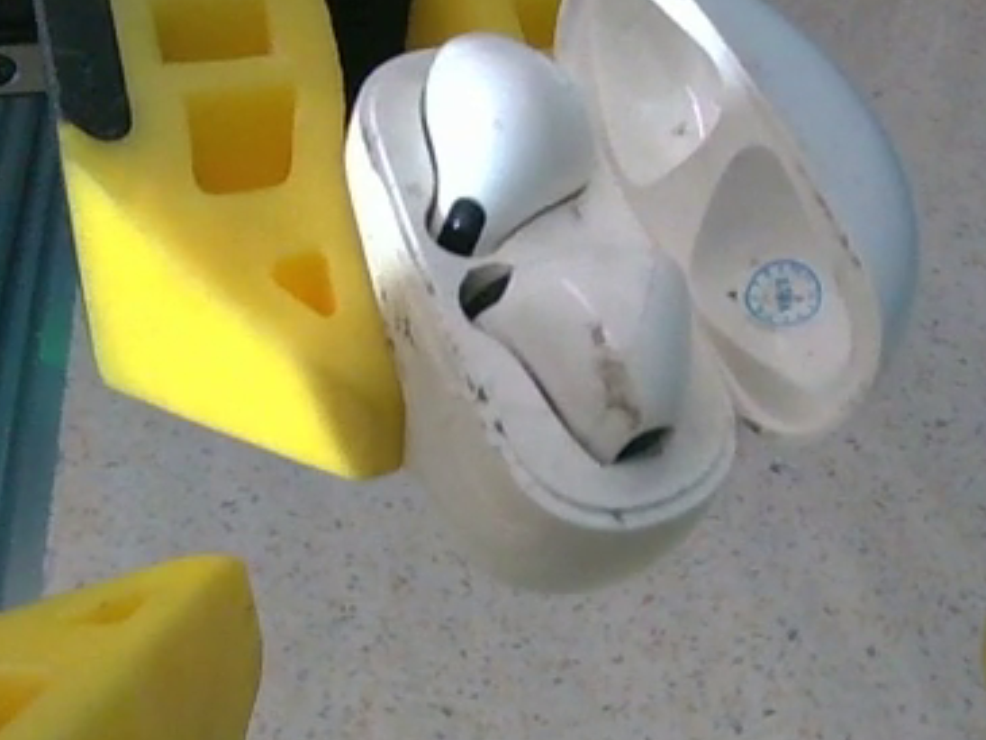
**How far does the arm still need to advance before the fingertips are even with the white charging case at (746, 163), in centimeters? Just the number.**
0.8

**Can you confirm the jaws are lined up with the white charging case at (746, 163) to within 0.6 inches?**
no

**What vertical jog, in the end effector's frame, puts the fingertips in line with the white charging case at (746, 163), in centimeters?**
3.9 up

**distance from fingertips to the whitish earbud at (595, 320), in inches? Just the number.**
1.2

